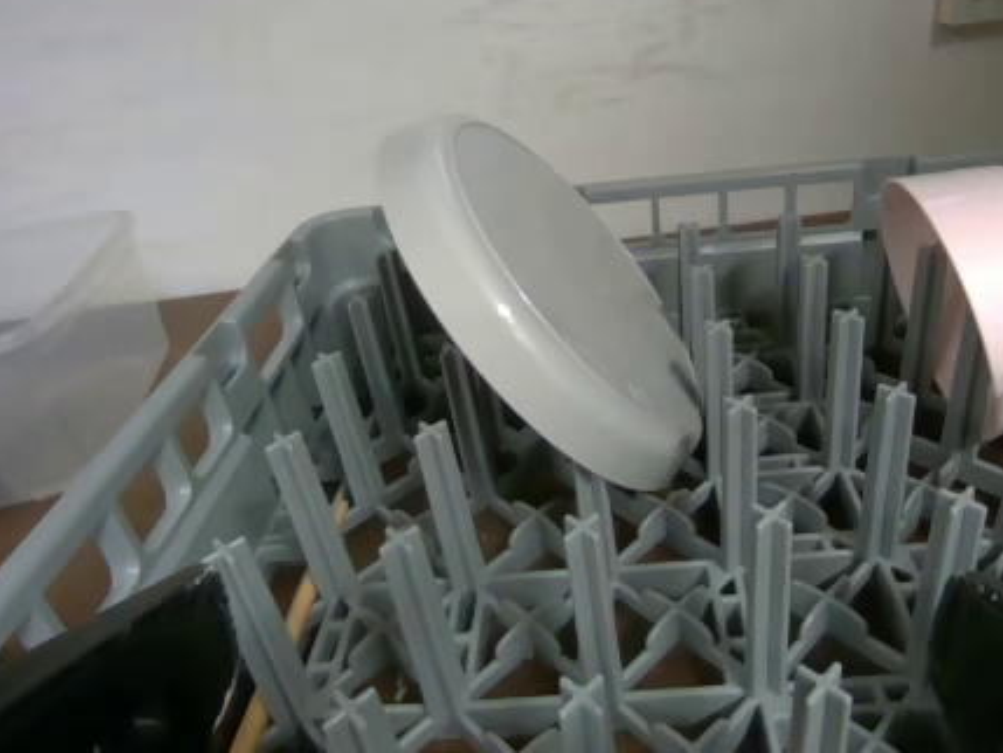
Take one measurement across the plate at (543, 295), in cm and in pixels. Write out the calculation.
Real span ≈ 16.3 cm
Edges: (403, 131), (680, 463)
Span in the image = √((680 - 403)² + (463 - 131)²) = 432 px
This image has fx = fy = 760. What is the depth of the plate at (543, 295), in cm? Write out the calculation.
Distance from the camera = focal length × real span / span in the image = 760 × 16.3 / 432 = 28.7 cm
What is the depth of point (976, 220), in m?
0.293
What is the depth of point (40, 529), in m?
0.226
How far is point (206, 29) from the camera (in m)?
0.533
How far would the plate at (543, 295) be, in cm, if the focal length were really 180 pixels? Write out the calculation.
Distance from the camera = focal length × real span / span in the image = 180 × 16.3 / 432 = 6.8 cm
